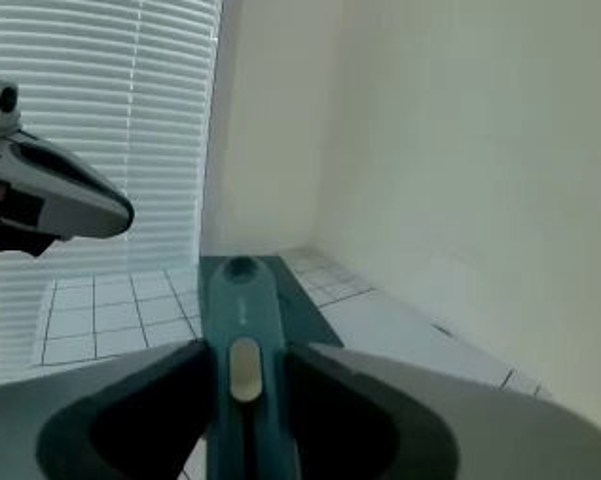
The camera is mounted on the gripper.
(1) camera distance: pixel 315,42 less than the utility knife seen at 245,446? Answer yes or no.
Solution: no
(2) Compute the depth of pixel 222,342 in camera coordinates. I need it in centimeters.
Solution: about 11 cm
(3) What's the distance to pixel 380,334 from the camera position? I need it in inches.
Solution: about 18 in
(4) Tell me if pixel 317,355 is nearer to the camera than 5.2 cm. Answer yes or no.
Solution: no
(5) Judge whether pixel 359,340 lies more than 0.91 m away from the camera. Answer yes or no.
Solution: no
